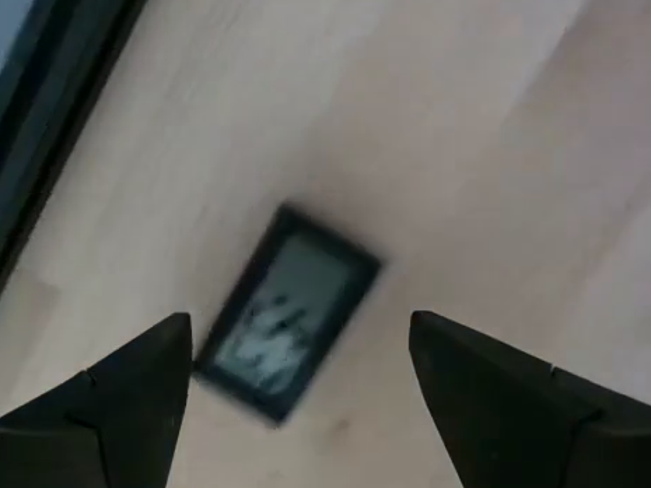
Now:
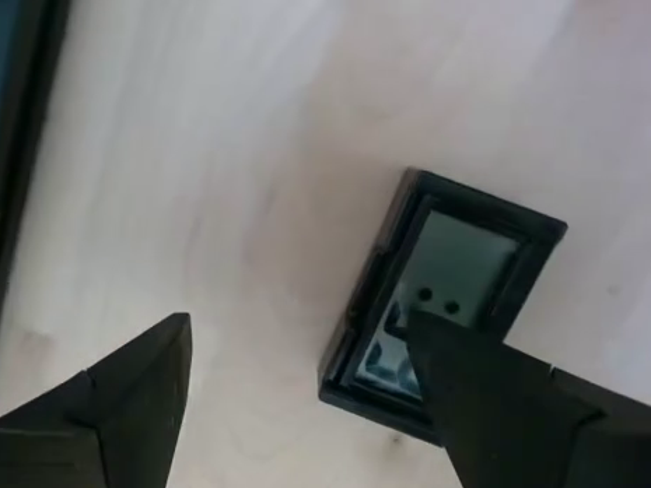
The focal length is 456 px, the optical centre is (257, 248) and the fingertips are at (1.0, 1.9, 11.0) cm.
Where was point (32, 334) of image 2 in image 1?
[42, 284]
